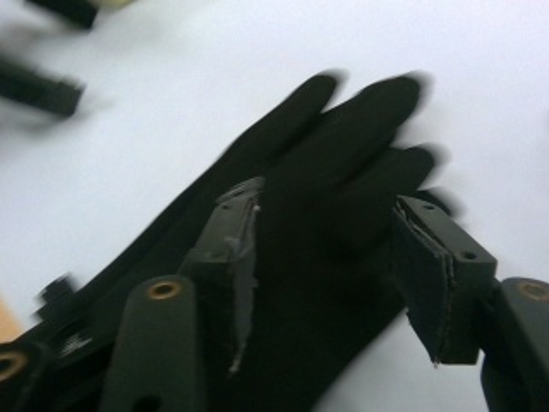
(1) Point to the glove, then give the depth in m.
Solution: (333, 129), 0.188 metres
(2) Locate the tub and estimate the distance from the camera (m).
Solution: I can't find the tub in this picture.
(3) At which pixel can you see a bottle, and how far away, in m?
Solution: There isn't a bottle in this view.
